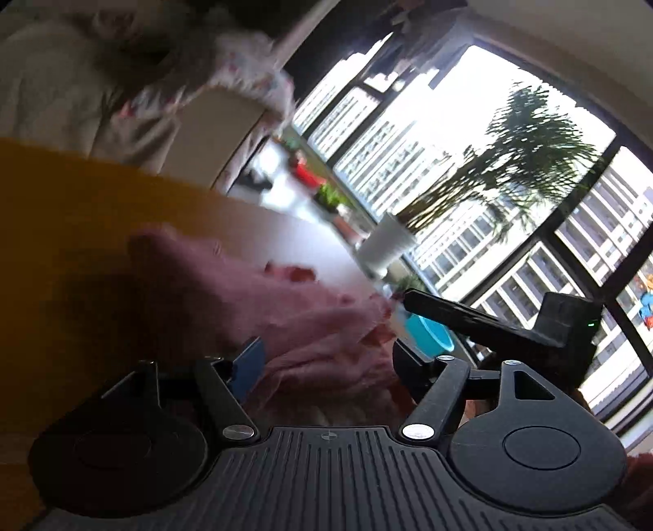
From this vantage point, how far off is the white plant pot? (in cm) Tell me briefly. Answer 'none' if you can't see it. Looking through the camera, the white plant pot is about 204.3cm away.
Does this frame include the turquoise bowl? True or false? True.
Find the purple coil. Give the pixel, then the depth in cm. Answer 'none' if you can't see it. none
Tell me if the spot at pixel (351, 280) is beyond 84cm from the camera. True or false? False.
